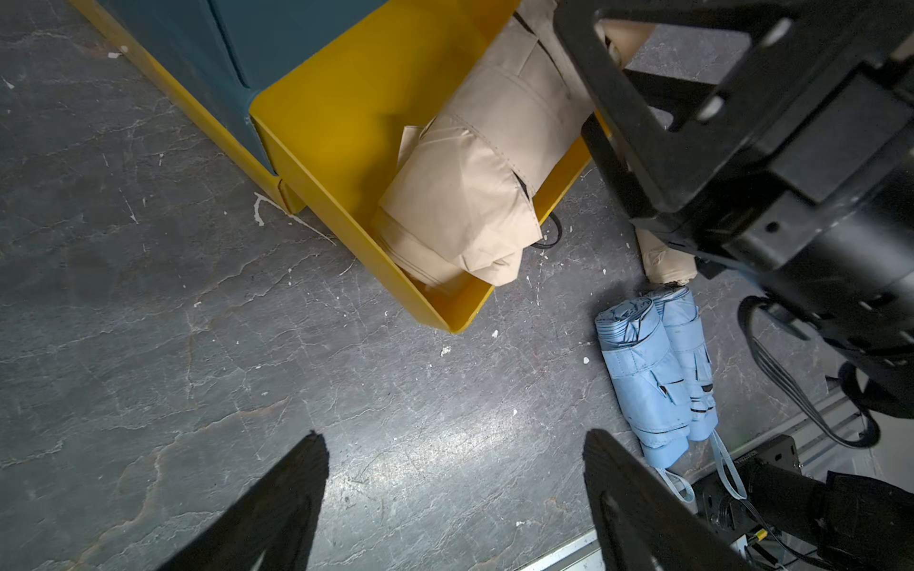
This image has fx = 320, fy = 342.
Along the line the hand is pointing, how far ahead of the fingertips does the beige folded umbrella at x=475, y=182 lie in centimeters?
About 8.8 centimetres.
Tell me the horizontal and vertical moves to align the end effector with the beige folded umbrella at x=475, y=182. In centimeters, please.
Right: 0.9 centimetres; up: 5.6 centimetres.
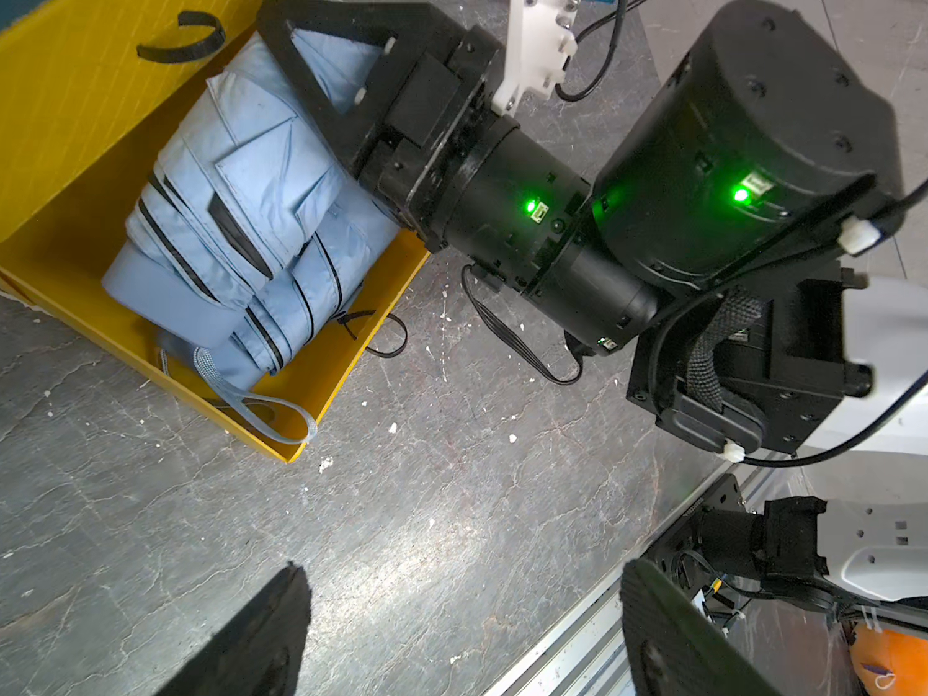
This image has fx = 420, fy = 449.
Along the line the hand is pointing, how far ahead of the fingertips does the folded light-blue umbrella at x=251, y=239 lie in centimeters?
About 11.9 centimetres.
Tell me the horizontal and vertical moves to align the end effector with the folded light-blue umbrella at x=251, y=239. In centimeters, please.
Left: 9.2 centimetres; up: 4.9 centimetres.
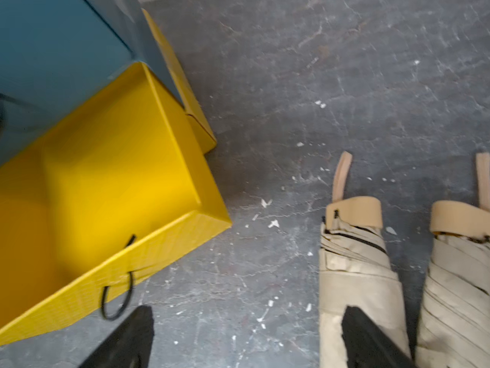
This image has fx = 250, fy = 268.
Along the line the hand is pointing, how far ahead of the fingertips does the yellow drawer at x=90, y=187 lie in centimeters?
About 16.3 centimetres.
